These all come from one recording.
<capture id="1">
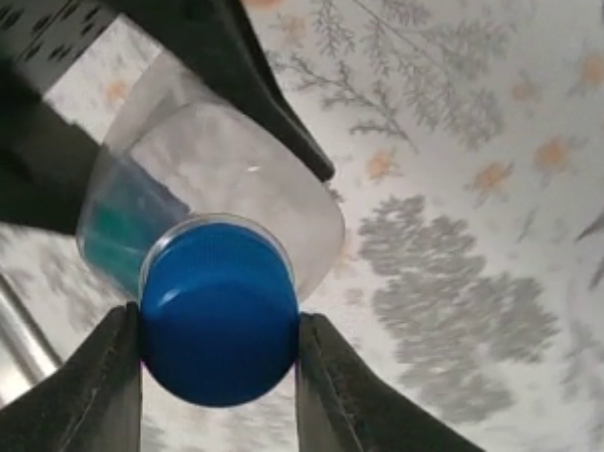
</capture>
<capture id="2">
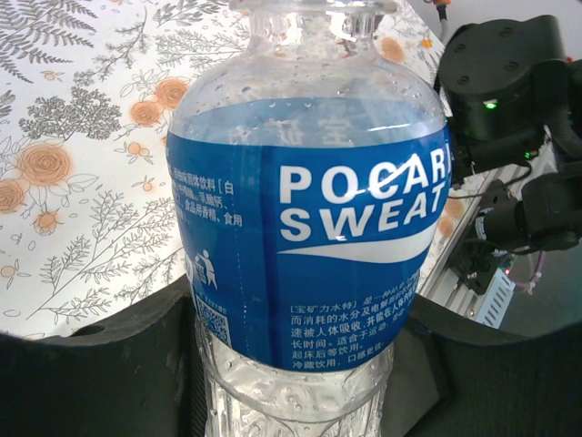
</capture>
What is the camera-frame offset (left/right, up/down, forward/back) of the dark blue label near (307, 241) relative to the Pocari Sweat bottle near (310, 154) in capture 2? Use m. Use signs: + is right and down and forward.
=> 0.000, 0.015, 0.004
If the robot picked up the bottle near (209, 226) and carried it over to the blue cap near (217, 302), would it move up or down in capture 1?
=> down
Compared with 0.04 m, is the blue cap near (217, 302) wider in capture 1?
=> No.
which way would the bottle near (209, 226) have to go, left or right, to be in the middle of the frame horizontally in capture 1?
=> right
